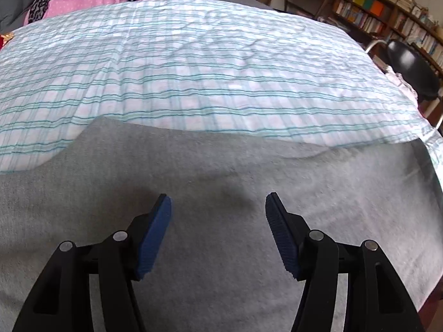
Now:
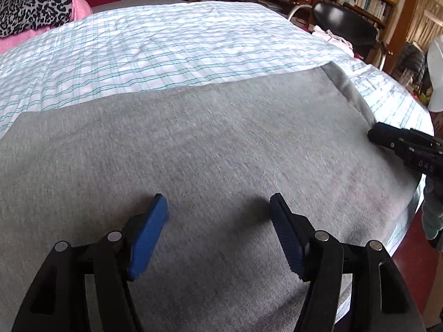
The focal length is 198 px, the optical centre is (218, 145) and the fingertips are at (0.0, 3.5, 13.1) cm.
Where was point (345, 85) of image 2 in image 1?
[426, 164]
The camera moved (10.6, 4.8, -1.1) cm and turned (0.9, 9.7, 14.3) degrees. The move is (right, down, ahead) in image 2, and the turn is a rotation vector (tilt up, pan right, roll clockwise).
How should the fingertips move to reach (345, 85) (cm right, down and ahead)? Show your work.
In image 1: (426, 164)
Lens distortion: large, but it mostly cancels out here
Corrected for the turn = (426, 164) rotated by (-0.9, -9.7, -14.3) degrees = (365, 123)
Shift in y = 123 - 85 = 38 px
Pixels from centre = 123 - 145 = -22 px
Depth = (focal length × move down - pixels from centre × move ahead) / shift = (198 × 4.8 - (-22) × (-1.1)) / 38 = (950.4 - 24.2) / 38 = 926.2 / 38 = 24.4 cm
Right of the camera ≈ 19.2 cm
Down from the camera ≈ -9.1 cm
From the fingertips = (right, down, depth) - fingertips = (19.2, -9.1, 24.4) - (0.0, 3.5, 13.1) = (19.2, -12.6, 11.3) cm
Between the fingers? no
